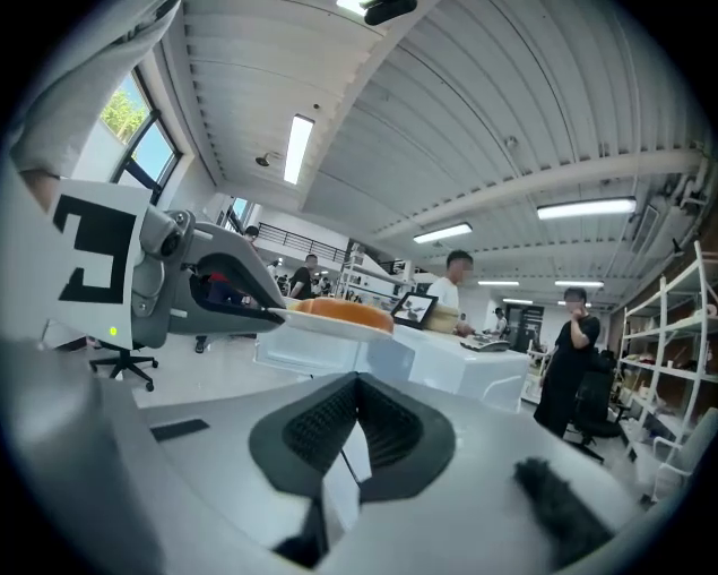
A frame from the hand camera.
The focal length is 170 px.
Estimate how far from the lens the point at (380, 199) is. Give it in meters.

2.74 m

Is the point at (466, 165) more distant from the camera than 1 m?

yes

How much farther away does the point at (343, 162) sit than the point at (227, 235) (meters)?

1.92 m

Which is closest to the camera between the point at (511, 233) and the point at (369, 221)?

the point at (511, 233)

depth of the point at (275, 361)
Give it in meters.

0.52 m

